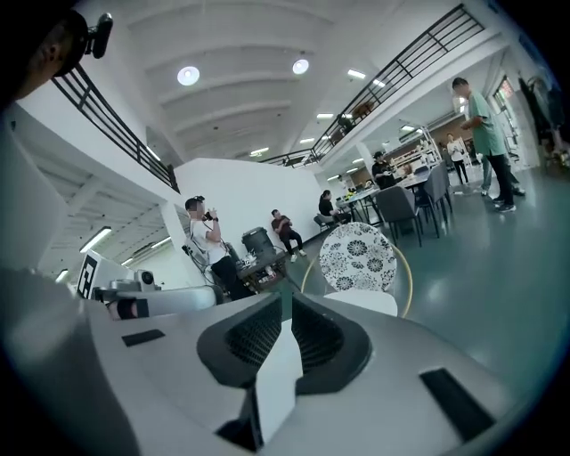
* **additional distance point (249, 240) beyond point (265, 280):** 102 centimetres.
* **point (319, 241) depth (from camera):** 344 centimetres.
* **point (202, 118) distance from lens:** 337 centimetres.
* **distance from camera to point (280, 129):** 545 centimetres.
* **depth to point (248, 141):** 526 centimetres.
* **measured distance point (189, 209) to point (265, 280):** 131 centimetres.
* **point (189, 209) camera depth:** 132 centimetres.
